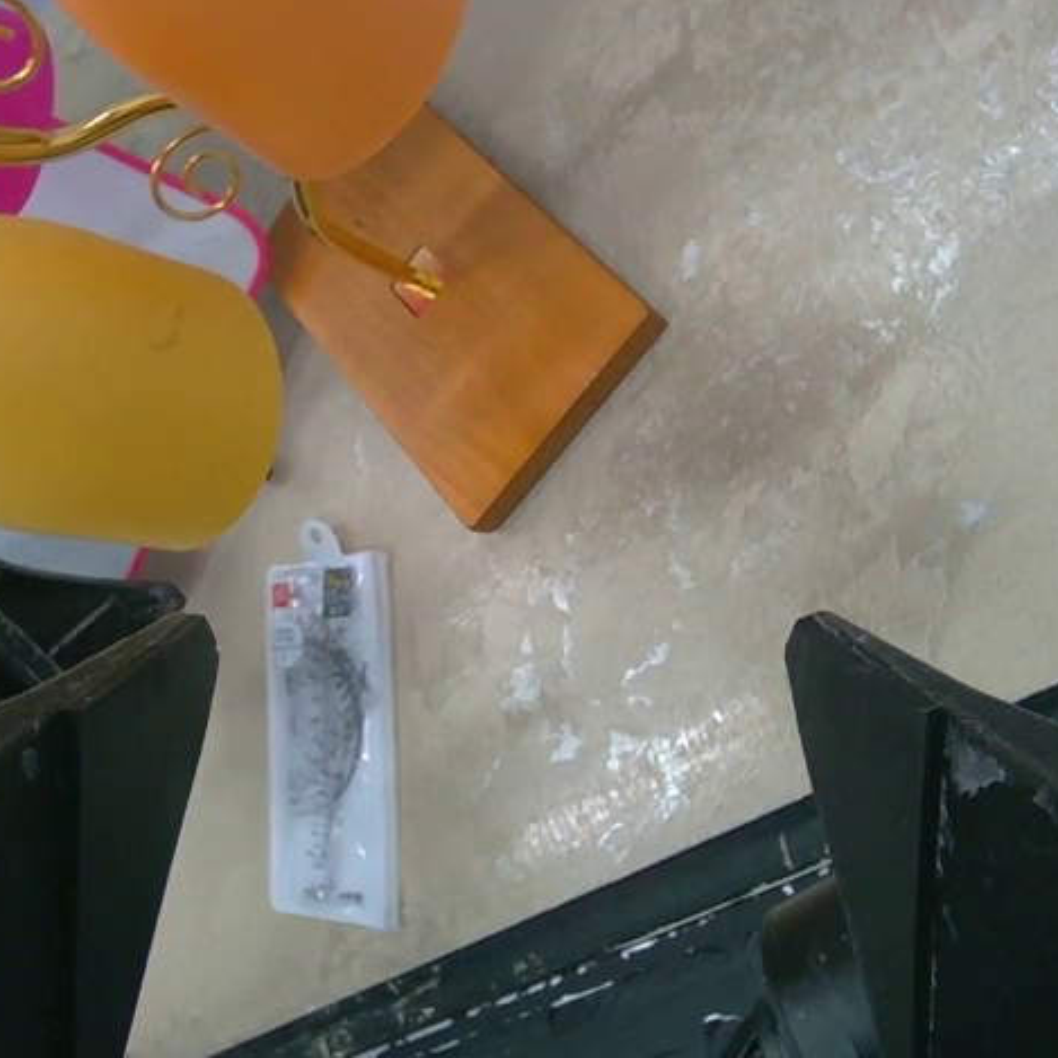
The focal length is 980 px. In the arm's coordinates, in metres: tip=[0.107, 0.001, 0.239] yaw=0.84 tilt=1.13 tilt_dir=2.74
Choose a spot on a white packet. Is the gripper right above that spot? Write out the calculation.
White packet: pixel (328, 596)
Where the gripper would land: (881, 646)
Gap right in the picture ≈ -0.265 m
Gap up in the picture ≈ 0.027 m
Picture right, in the arm's axes = (cos(yaw), sin(yaw)) = (cos(0.84), sin(0.84)) = (0.667, 0.745)
Picture up, in the arm's axes = (-sin(yaw), cos(yaw)) = (-0.745, 0.667)
Move = gap right × picture right + gap up × picture up = -0.265 × (0.667, 0.745) + 0.027 × (-0.745, 0.667) = (-0.197, -0.179) m
Target = tip + move = (0.107, 0.001) + (-0.197, -0.179) = (-0.090, -0.178) m
Distance to move = √((-0.197)² + (-0.179)²) = 0.266 m
Lined up (within 0.02 m)? 0.266 ≥ 0.02, so no
